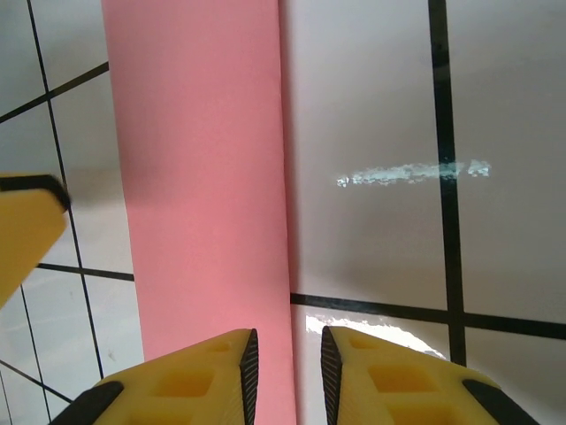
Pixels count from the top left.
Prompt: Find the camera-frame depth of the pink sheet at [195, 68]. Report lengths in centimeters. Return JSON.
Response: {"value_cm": 12.7}

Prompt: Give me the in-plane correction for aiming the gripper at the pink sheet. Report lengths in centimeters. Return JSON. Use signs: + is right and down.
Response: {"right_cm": -3.4, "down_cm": -6.4}

